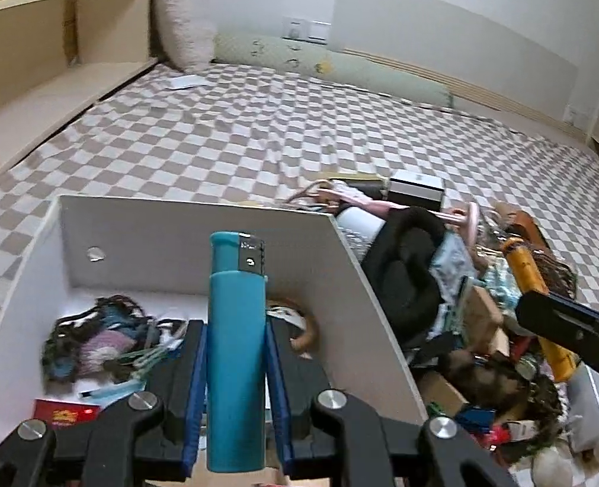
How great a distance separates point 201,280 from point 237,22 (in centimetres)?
116.5

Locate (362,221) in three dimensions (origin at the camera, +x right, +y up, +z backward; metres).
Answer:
(0.076, 0.025, -0.433)

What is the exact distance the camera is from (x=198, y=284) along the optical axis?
0.36 m

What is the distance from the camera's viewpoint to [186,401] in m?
0.08

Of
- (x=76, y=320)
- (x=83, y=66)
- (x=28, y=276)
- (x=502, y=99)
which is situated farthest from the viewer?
(x=502, y=99)

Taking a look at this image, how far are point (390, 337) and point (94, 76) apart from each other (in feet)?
3.17

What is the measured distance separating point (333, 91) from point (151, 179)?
0.76 metres

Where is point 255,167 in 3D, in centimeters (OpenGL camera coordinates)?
(-7.7, 13.5, -63.6)

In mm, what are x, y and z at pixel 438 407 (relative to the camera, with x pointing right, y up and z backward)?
(130, -144, -286)

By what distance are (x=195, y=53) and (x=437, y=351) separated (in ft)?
3.38

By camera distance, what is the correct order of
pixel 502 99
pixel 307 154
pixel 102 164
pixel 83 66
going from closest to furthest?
pixel 102 164, pixel 307 154, pixel 83 66, pixel 502 99

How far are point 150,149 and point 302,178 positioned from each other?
27.6 centimetres

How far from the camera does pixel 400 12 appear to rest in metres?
1.12

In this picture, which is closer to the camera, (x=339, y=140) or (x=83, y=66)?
(x=339, y=140)

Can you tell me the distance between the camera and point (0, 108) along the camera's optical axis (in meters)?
0.58

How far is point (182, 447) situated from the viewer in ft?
0.22

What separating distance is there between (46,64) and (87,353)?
931mm

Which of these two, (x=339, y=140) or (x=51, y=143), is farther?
(x=339, y=140)

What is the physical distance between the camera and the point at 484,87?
4.198 ft

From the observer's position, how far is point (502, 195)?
2.493 feet

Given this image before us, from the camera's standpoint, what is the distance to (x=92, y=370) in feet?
0.84

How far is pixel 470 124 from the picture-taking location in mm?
1128
